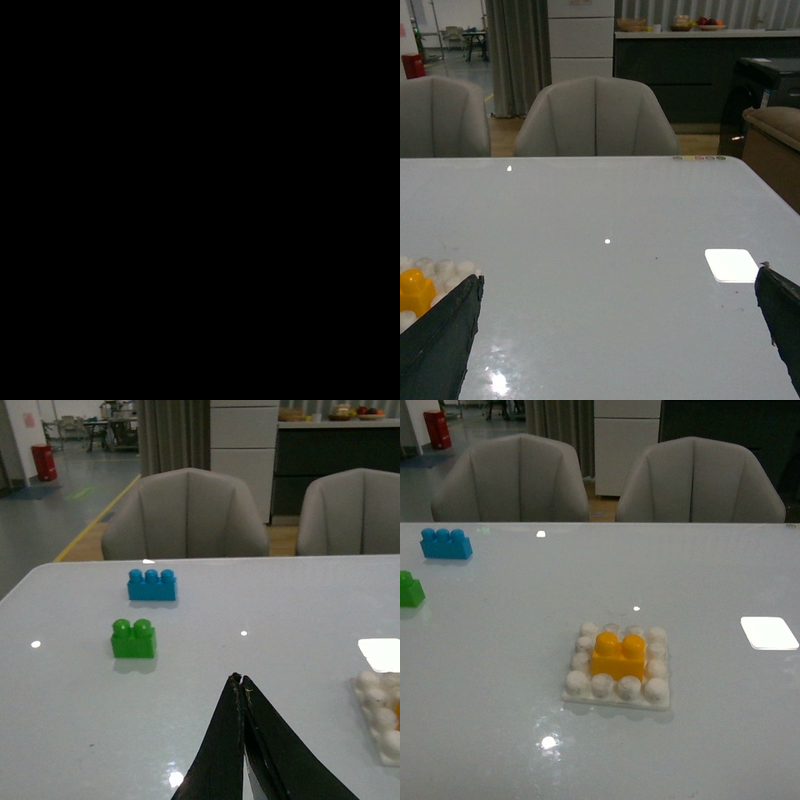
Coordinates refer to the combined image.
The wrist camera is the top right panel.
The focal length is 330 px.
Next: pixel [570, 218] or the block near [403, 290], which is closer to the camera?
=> The block near [403, 290]
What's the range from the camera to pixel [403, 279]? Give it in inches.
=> 14.5 inches
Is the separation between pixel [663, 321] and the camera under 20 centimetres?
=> Nope
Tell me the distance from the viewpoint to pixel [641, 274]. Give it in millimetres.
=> 491 millimetres
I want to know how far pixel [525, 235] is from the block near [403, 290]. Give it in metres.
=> 0.227 metres
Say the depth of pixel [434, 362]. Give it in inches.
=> 2.8 inches
